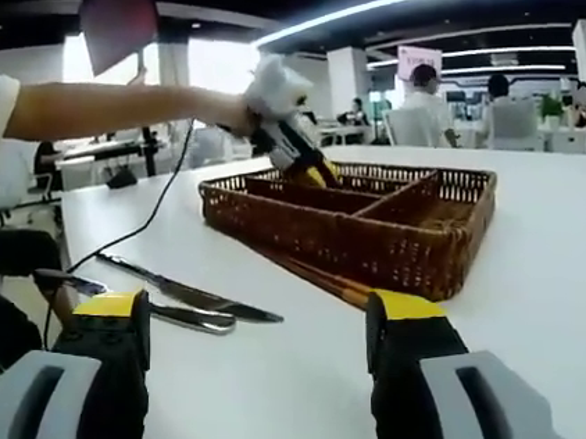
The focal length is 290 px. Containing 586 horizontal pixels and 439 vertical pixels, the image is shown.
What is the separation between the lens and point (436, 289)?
0.190m

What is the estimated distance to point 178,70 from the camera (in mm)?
3824

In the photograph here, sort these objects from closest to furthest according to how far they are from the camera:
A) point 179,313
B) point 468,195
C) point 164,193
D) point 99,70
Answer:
point 179,313 → point 468,195 → point 164,193 → point 99,70

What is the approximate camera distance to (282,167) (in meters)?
0.384

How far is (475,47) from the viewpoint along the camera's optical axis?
3.577m

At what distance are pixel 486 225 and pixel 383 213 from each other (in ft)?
0.447

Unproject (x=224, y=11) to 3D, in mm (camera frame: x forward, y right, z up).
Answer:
(3359, -917, 2946)

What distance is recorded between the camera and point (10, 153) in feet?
7.359

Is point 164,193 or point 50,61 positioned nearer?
point 164,193

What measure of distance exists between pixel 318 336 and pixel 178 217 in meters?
0.322

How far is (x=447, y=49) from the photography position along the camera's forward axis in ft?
12.782

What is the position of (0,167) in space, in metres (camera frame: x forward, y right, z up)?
(2.154, -3.436, 0.425)

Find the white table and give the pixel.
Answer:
(570,317)

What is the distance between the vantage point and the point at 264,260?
0.286 m

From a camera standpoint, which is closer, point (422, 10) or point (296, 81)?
point (296, 81)

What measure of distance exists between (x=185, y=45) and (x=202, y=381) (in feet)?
16.105

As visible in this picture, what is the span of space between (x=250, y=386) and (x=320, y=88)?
5.955 m

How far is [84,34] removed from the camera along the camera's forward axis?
855 millimetres
